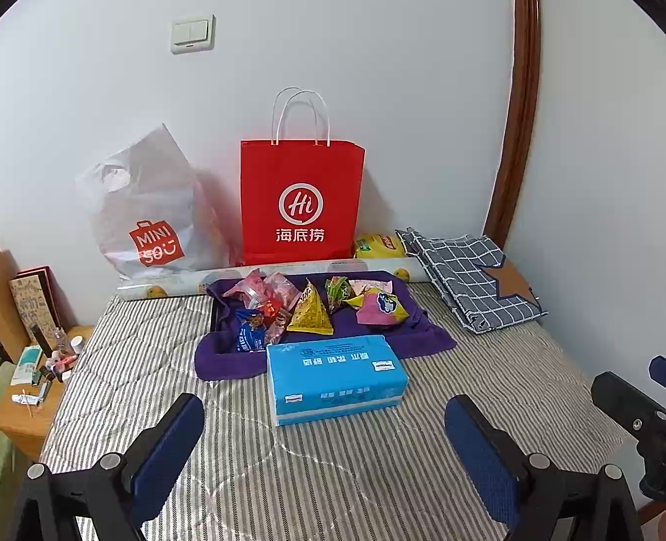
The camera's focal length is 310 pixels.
**Question:** Tell which is farther away: the patterned roll at pixel (370,267) or the yellow triangular packet at pixel (311,312).
a: the yellow triangular packet b: the patterned roll
**Answer:** b

**Question:** Work out how much farther the folded checked cloth at pixel (471,280) lies from the camera than the Miniso plastic bag at pixel (152,215) does.
a: 4.2 cm b: 8.3 cm c: 2.1 cm d: 16.4 cm
**Answer:** d

**Question:** What is the true 3D distance from the pink-and-yellow packet at pixel (382,308) to the striped tabletop at pixel (330,503)?
a: 11.9 cm b: 18.5 cm c: 28.7 cm
**Answer:** c

**Question:** ok so the pink-and-yellow packet at pixel (382,308) and the striped tabletop at pixel (330,503), which one is further away from the camera in this shot
a: the pink-and-yellow packet b: the striped tabletop
**Answer:** a

**Question:** Give me the range from the camera to the blue tissue pack at pixel (336,379).
a: 19.3 cm b: 31.6 cm
**Answer:** b

**Question:** I'm wondering how far the folded checked cloth at pixel (471,280) is from the Miniso plastic bag at pixel (152,215).
a: 65.2 cm b: 281.3 cm c: 172.8 cm d: 106.2 cm
**Answer:** a

**Question:** Quick one: depth of the purple towel at pixel (422,337)?
a: 43.1 cm b: 79.4 cm
**Answer:** a

